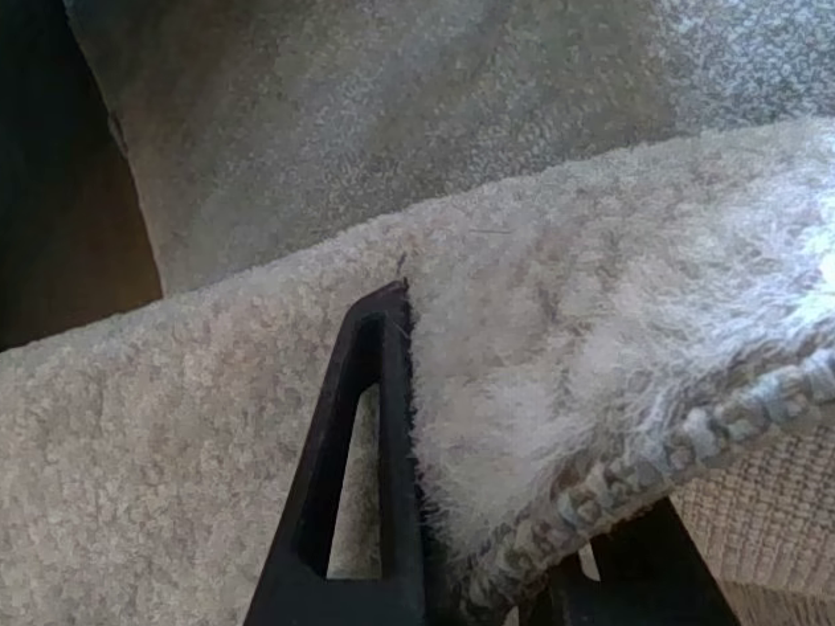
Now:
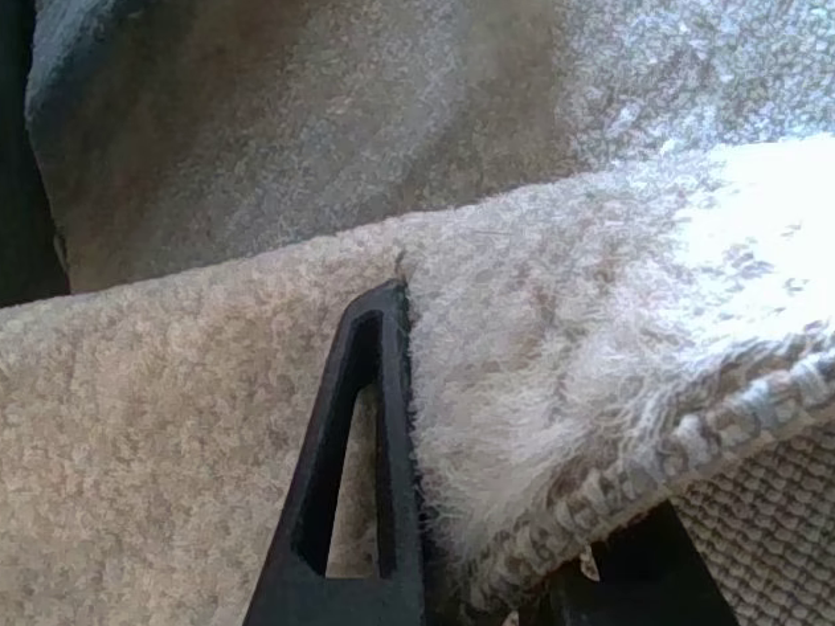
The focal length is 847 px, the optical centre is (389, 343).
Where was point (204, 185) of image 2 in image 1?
[271, 48]
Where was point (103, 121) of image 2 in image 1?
out of view
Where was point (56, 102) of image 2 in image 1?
out of view
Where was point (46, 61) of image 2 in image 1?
out of view
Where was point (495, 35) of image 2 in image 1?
out of view
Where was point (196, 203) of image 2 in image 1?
[263, 66]
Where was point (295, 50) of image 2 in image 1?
out of view
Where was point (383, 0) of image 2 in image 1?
out of view
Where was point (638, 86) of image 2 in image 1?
out of view
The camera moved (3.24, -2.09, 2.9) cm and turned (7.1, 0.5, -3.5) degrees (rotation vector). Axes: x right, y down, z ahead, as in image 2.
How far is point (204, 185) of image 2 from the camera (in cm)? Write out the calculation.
Match in image 1: (271, 48)
Lens distortion: small
Without the rotation = (271, 48) rotated by (-7.1, -0.5, 3.5) degrees = (282, 155)
Parallax in x = 282 - 204 = 78 px
Pixels from centre = 282 - 389 = -107 px
Depth = (focal length × move right - pixels from centre × move ahead) / parallax = (847 × 3.24 - (-107) × 2.9) / 78 = (2744.28 - (-310.3)) / 78 = 3054.58 / 78 = 39.2 cm
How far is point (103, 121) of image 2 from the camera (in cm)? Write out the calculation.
Match in image 1: out of view, so can't triangulate
Estimated depth ≈ 48.8 cm
